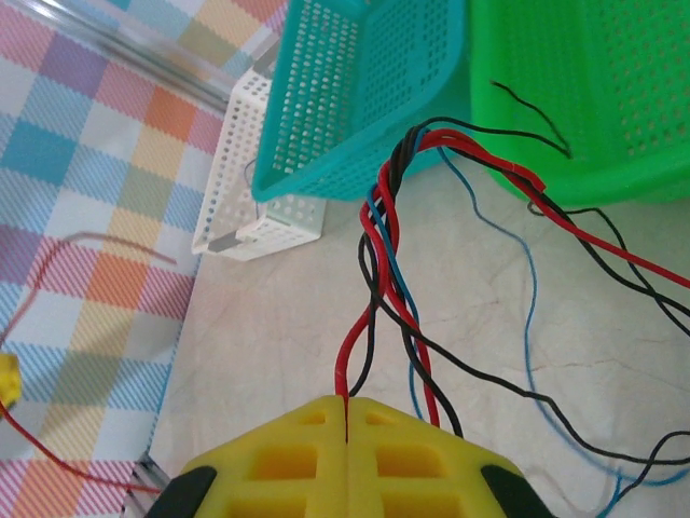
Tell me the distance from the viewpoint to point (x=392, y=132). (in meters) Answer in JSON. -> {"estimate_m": 0.292}
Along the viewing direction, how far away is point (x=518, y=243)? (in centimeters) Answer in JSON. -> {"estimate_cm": 30.5}
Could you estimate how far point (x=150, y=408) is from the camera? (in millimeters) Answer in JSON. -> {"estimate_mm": 783}
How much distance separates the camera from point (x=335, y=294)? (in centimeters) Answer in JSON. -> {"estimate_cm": 45.3}
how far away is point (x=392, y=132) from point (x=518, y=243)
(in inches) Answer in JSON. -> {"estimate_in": 4.7}
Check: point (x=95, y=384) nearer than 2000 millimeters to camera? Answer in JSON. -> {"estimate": true}
